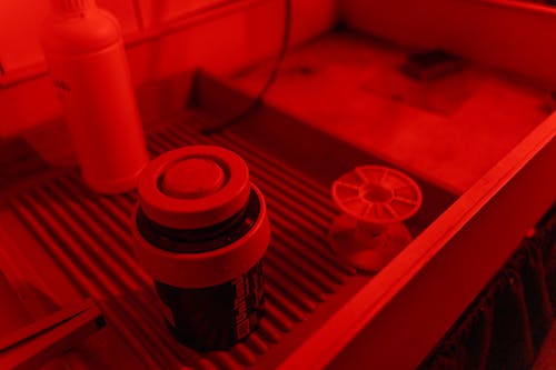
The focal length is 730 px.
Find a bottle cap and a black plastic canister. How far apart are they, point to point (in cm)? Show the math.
Bottle cap: at (194, 187), depth ~ 52.0 cm
Black plastic canister: at (202, 243), depth ~ 52.2 cm
Gap in the image plane ~ 4.1 cm
Depth gap = 52.2 - 52.0 = 0.2 cm
Distance = sqrt(gap in the image plane**2 + depth gap**2) = sqrt(4.1**2 + 0.2**2) = 4.1 cm
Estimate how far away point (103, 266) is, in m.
0.657
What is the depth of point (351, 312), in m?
0.488
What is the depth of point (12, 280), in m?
0.618
